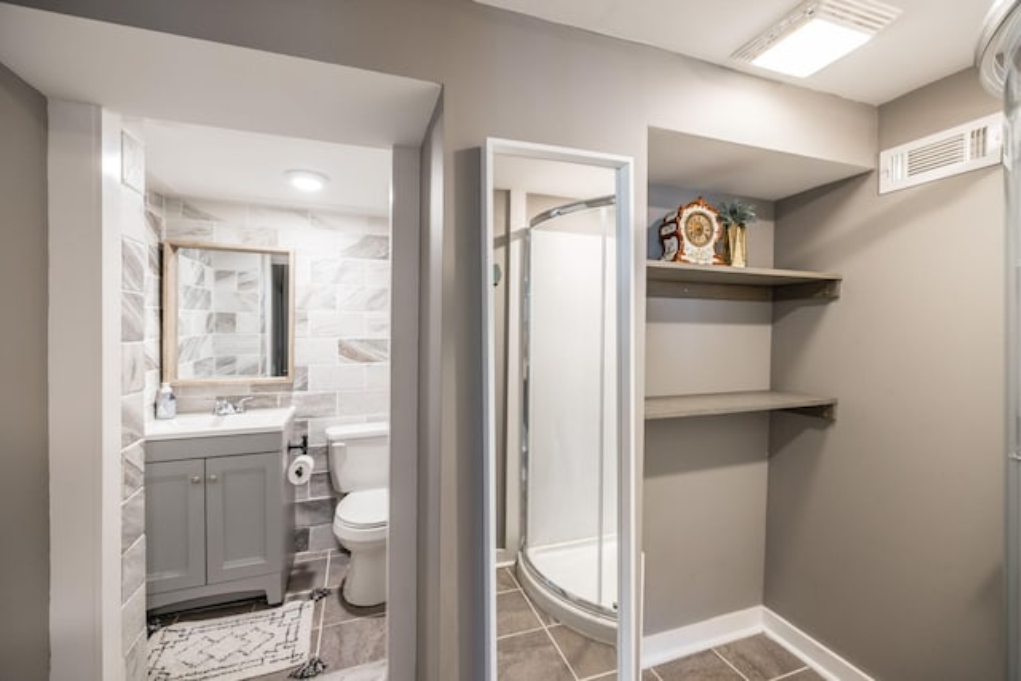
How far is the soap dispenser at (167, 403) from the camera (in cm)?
218.9
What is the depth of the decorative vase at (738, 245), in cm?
171.1
